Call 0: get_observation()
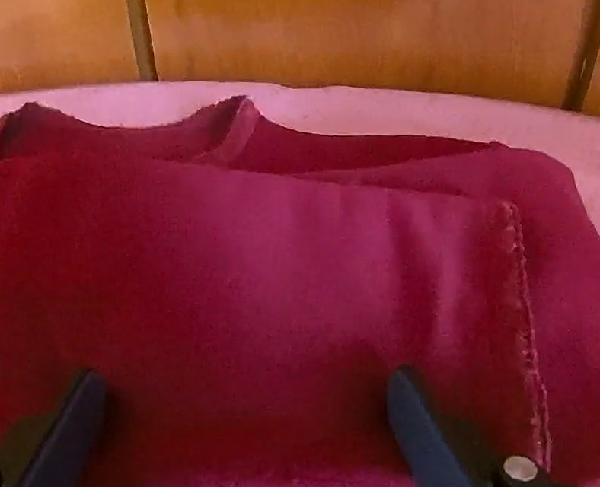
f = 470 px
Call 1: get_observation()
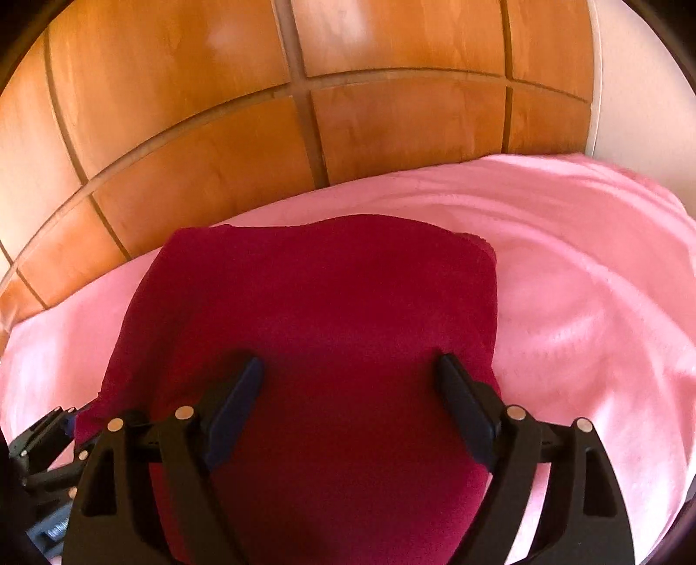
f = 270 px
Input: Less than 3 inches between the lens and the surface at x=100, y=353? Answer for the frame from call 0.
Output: no
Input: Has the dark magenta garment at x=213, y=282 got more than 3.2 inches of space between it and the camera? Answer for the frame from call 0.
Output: yes
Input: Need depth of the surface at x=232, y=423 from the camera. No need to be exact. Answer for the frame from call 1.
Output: Looks like 3 inches.
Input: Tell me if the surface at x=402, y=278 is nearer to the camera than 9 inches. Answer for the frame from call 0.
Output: yes
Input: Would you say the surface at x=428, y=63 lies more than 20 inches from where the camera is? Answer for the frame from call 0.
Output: no
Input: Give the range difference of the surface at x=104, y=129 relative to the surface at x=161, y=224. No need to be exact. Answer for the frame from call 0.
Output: Around 4 inches deeper.
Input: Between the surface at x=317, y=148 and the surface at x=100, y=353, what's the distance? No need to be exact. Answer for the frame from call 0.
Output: About 6 inches.
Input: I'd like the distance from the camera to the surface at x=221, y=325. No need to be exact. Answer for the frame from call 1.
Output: About 5 inches from the camera.
